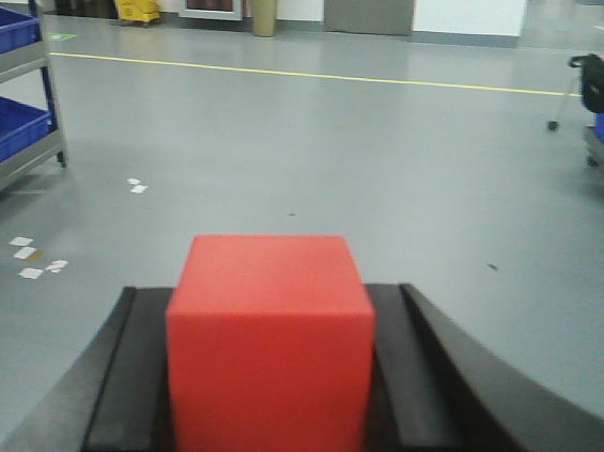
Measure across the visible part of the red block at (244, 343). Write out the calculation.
True size ≈ 3.1 cm
Endpoints: (168, 343), (372, 343)
Apparent size = 372 - 168 = 204 px
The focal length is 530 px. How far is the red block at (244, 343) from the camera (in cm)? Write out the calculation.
Distance from the camera = focal length * true size / apparent size = 530 * 3.1 / 204 = 8.1 cm
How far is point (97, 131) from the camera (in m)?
2.828
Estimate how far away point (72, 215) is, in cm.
205.8
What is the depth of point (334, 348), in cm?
7.9
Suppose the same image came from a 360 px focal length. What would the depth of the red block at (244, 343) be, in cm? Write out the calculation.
Distance from the camera = focal length * true size / apparent size = 360 * 3.1 / 204 = 5.5 cm
